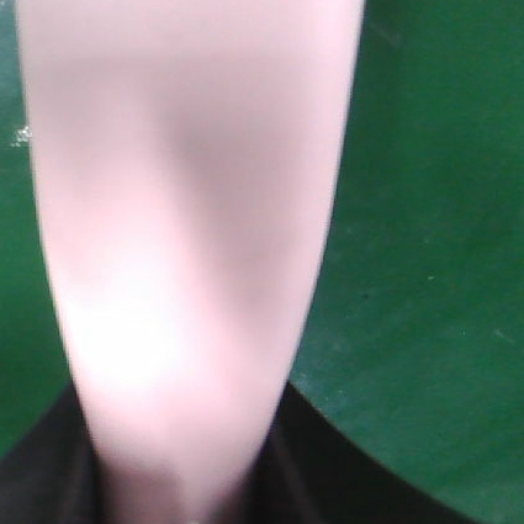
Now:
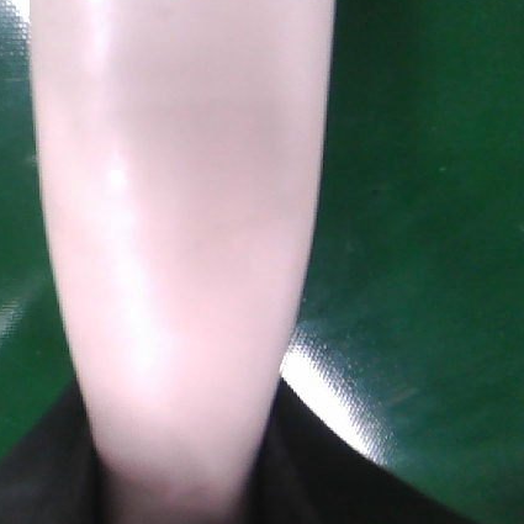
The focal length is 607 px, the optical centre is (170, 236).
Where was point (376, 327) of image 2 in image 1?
[354, 417]
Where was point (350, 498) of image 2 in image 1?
on the gripper
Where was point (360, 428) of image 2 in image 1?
hidden
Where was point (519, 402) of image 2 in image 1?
[478, 483]
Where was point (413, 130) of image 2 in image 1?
[407, 240]
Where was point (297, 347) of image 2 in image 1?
hidden
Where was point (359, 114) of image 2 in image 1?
[356, 223]
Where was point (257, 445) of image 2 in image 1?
on the gripper
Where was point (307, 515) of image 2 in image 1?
on the gripper
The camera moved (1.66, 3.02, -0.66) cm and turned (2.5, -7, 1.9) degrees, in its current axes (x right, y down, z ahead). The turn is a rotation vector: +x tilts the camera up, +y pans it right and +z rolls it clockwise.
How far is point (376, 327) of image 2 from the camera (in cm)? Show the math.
Match in image 1: (354, 417)
Lens distortion: small
Without the rotation = (354, 417) rotated by (-2.5, 7, -1.9) degrees = (449, 448)
Parallax in y = 448 - 327 = 121 px
Pixels from centre = 448 - 236 = 212 px
Depth = (focal length · move down - pixels from centre · move ahead) / parallax = (607 · 3.02 - 212 · (-0.66)) / 121 = (1833.14 - (-139.92)) / 121 = 1973.06 / 121 = 16.3 cm
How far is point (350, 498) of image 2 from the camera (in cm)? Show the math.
Match in image 1: it moves with the camera, so can't triangulate
Depth ≈ 6.7 cm
